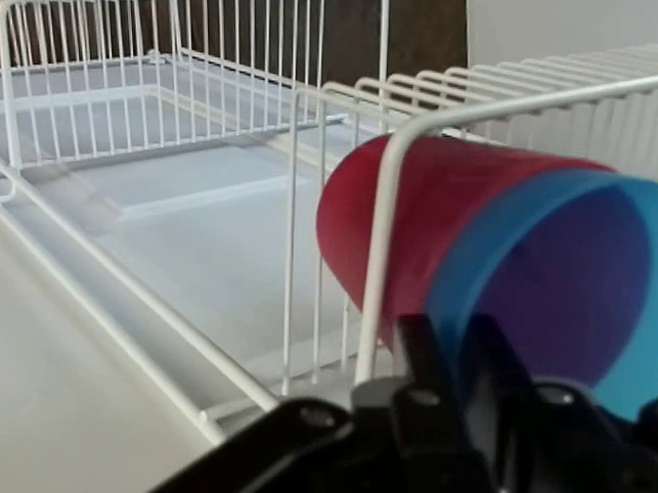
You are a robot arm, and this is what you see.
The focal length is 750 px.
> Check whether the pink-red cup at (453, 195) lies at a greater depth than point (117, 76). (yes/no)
no
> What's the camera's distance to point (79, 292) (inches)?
13.9 in
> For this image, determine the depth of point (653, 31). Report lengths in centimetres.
106.5 cm
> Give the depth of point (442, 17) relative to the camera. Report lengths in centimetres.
131.1 cm
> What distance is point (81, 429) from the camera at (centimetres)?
26.6 cm
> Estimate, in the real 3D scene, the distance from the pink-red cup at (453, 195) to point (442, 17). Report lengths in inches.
47.1 in
